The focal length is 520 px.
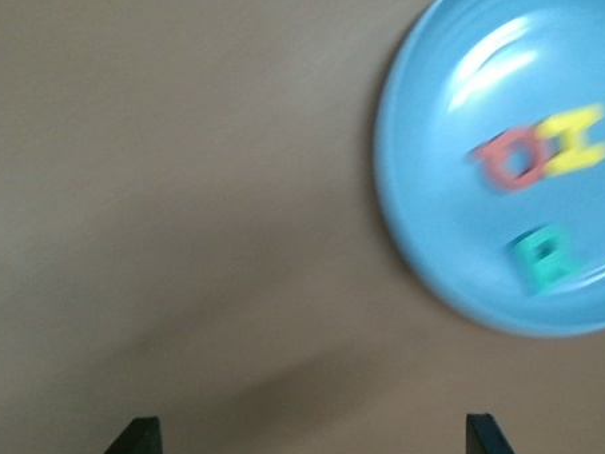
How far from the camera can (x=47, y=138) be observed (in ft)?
0.871

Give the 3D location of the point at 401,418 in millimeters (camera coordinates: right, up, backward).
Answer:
(57, -110, -291)

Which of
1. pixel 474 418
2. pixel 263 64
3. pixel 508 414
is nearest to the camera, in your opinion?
pixel 474 418

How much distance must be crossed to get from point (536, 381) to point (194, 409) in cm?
19.6

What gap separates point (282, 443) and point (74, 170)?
7.24 inches

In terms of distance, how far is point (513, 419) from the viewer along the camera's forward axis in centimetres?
29.3

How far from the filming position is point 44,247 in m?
0.273

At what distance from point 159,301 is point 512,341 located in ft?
0.645

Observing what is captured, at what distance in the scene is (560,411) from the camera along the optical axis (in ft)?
0.960

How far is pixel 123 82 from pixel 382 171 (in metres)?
0.134

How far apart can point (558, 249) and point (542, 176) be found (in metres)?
0.040

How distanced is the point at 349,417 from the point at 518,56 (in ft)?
0.708

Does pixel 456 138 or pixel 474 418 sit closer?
pixel 474 418

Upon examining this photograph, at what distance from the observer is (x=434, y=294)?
0.920 feet

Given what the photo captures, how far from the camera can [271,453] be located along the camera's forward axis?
0.292 metres

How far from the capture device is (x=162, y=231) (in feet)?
0.896

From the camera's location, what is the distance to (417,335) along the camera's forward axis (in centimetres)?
28.4

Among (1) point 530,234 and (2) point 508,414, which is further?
(2) point 508,414

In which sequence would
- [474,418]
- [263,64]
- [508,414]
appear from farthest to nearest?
[508,414] > [263,64] > [474,418]

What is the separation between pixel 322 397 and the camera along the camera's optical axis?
0.288 metres

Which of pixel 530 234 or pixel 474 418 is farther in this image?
pixel 530 234

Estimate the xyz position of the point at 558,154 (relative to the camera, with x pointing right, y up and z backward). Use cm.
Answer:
(13.5, 3.8, -26.1)

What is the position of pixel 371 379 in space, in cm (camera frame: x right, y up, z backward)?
(3.9, -8.6, -28.7)
